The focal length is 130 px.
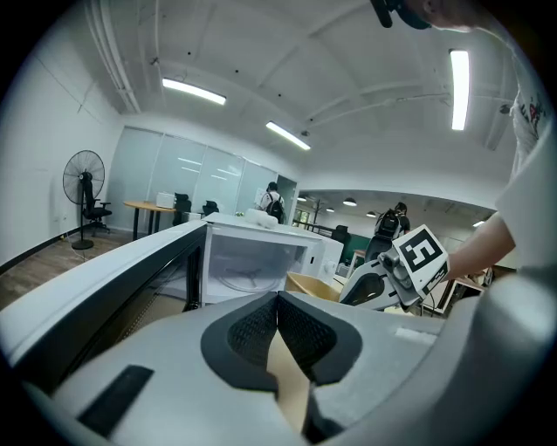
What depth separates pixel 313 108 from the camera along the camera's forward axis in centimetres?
268.2

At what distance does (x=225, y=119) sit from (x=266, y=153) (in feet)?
5.17

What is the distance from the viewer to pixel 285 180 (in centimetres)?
484.3

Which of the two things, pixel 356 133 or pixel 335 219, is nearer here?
pixel 356 133

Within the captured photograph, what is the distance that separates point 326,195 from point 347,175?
2.28 meters

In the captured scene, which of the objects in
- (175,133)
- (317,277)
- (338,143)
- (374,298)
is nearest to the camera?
(374,298)

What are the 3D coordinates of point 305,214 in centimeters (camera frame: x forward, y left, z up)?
(576.3, -117.9, 38.9)

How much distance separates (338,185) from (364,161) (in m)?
0.99

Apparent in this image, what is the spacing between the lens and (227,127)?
3.10 meters

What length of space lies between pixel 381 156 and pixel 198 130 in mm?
4733

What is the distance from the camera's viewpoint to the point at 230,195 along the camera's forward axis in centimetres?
356.7

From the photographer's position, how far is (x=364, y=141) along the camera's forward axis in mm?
3013

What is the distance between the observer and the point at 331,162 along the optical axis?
152.68 inches

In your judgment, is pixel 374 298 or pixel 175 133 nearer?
pixel 374 298

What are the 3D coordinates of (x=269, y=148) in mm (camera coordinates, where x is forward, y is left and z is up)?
(3924, 295, 2389)

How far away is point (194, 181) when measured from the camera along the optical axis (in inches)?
116.22

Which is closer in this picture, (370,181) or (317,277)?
(317,277)

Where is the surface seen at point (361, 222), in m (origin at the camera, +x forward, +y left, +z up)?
(4.904, -3.428, 0.048)

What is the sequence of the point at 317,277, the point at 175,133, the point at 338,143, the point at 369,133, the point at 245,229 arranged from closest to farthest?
the point at 245,229 → the point at 317,277 → the point at 175,133 → the point at 369,133 → the point at 338,143

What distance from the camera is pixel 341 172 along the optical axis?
3565 mm

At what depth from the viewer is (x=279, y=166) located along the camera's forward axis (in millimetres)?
4260

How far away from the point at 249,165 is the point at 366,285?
407.4 cm

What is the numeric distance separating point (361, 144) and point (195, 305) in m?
4.54
